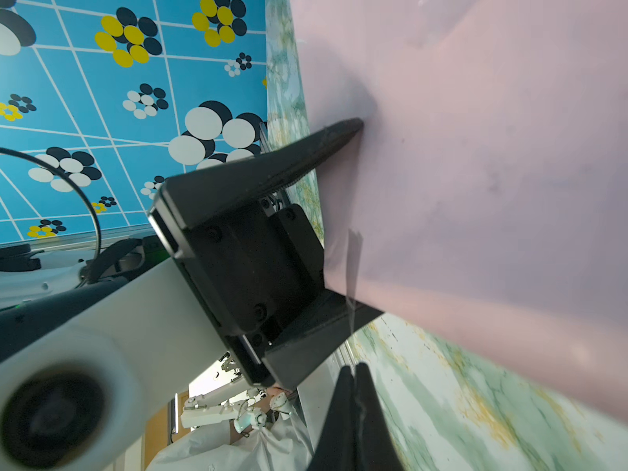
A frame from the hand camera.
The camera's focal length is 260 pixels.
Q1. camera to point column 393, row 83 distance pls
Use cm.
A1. About 6.6 centimeters

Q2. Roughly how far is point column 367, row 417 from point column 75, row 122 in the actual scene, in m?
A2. About 0.762 meters

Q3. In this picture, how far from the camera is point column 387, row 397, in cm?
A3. About 26.6 centimeters

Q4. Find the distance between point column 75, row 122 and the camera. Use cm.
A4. About 59.7 centimeters

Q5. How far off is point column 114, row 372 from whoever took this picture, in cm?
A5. About 8.8 centimeters

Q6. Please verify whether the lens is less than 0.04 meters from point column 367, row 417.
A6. No

